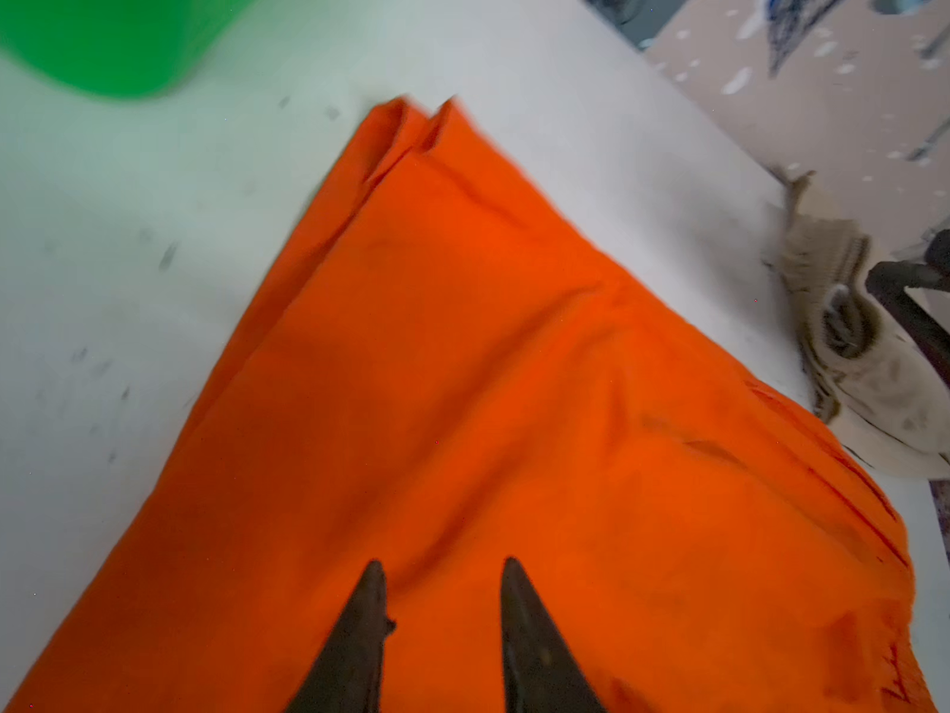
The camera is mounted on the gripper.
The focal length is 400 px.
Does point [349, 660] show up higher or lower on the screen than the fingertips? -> lower
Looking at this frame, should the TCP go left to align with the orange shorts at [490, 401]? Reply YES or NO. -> NO
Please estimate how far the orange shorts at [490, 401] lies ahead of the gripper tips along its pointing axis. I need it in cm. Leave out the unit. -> 11
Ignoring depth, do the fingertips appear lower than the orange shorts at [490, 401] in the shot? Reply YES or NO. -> YES
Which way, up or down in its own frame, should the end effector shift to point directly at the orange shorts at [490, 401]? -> down
